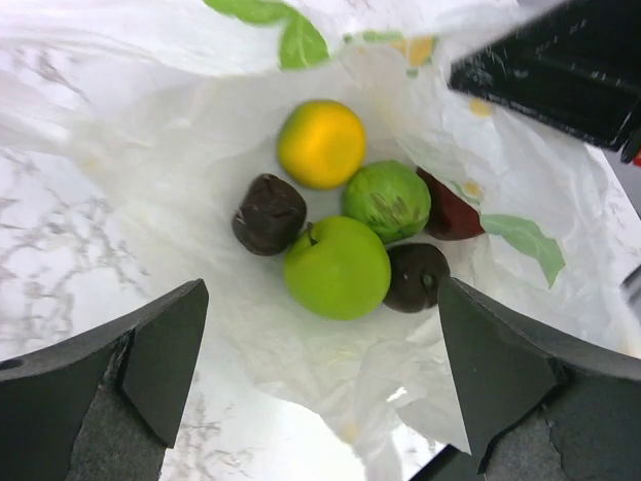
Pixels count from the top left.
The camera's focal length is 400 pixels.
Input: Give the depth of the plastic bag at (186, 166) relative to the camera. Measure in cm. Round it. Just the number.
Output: 33
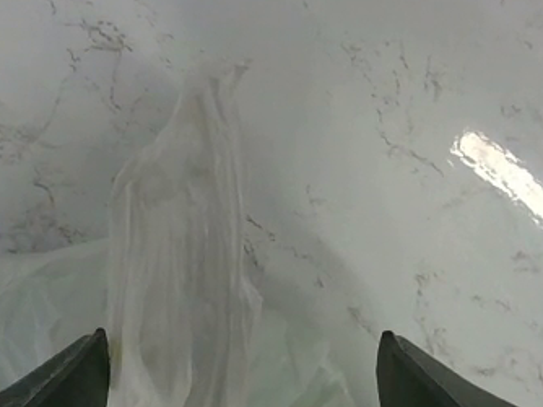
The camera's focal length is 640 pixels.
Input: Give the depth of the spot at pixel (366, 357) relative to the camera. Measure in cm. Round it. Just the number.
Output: 27
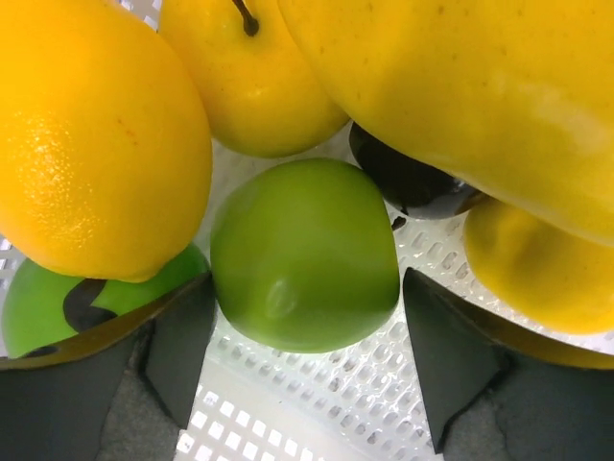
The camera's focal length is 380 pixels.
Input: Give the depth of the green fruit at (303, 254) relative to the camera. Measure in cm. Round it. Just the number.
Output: 12
